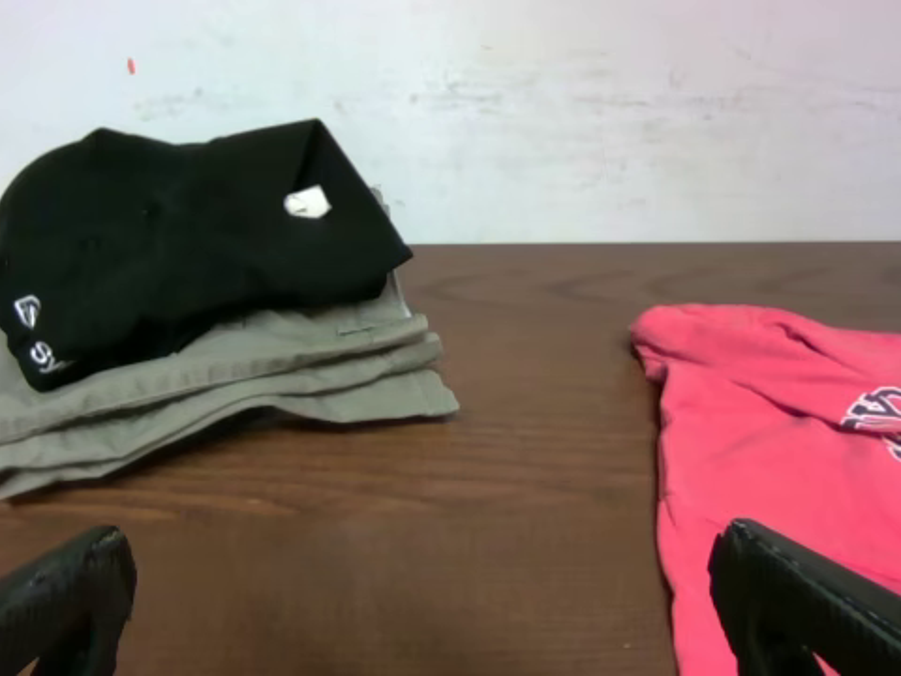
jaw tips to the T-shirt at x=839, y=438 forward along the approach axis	22.8cm
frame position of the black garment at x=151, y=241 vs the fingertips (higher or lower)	higher
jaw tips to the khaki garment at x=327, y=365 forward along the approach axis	24.2cm
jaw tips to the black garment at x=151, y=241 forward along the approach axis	25.4cm
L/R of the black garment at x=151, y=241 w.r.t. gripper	left
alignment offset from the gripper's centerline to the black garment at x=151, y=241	left 15.1cm / down 2.7cm
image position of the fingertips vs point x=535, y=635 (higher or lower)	higher
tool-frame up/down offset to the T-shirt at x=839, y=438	down 14.0cm
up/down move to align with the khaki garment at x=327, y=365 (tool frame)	down 9.8cm
